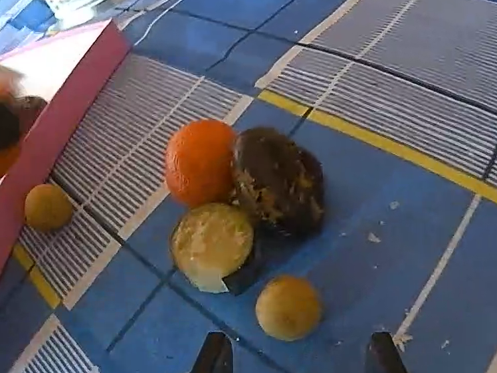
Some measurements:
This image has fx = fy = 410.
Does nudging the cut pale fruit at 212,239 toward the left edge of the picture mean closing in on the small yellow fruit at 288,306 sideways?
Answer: No.
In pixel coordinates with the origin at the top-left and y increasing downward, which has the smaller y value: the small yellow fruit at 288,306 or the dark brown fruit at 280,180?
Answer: The dark brown fruit.
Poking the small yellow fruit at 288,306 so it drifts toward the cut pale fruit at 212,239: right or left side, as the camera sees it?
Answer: Right.
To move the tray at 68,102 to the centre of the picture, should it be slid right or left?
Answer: Right.
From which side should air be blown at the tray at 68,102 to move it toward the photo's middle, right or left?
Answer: Left.
